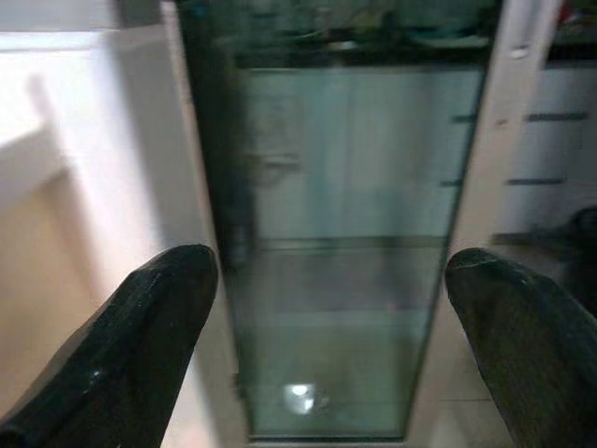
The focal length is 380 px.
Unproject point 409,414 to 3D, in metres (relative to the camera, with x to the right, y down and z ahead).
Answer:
(0.243, 0.424, 0.840)

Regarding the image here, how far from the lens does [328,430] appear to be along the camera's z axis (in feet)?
2.856

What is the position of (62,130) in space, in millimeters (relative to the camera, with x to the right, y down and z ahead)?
(-147, -58, 234)

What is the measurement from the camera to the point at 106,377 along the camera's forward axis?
58 mm

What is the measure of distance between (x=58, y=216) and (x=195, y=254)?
21.3 centimetres

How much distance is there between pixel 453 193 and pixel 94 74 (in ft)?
1.586

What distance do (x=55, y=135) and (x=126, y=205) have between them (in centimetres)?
6.2

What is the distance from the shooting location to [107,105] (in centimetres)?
23.3

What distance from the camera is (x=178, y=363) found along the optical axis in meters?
0.070

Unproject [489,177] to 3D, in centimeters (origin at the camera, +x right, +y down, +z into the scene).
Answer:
(24.4, -6.0, 49.0)

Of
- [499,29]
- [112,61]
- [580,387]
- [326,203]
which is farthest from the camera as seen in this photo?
[326,203]

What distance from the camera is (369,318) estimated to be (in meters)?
0.809

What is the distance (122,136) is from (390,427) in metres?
0.873

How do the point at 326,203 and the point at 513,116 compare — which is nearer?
the point at 513,116

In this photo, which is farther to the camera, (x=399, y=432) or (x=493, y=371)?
(x=399, y=432)

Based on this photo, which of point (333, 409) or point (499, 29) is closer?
point (499, 29)

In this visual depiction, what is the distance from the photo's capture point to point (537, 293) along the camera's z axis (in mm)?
65

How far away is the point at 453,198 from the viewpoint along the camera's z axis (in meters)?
0.561

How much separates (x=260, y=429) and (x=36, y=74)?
857mm

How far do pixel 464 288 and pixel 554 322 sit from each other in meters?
0.023

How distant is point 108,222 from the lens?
0.273 metres

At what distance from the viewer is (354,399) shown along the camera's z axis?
0.837 metres

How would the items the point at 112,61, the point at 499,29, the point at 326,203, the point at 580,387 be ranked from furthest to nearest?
the point at 326,203 → the point at 499,29 → the point at 112,61 → the point at 580,387
